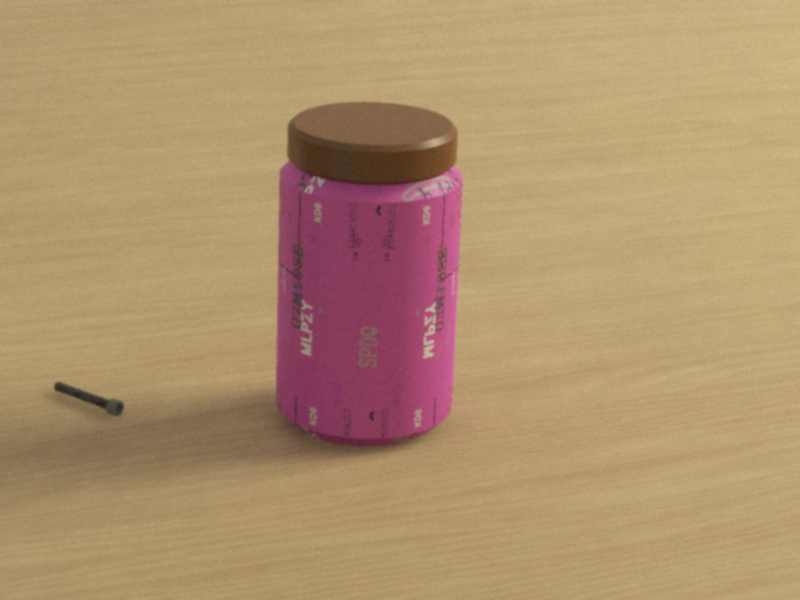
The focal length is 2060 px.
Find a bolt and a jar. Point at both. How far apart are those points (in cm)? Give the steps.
Bolt: at (91, 398), depth ≈ 80.2 cm
Jar: at (368, 272), depth ≈ 74.8 cm
Difference across the image ≈ 11.9 cm
Depth difference = 80.2 - 74.8 = 5.4 cm
Distance = √(difference across the image² + depth difference²) = √(11.9² + 5.4²) = 13.1 cm
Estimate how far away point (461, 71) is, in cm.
132.6
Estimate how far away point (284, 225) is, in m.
0.764
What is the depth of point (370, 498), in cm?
73.7
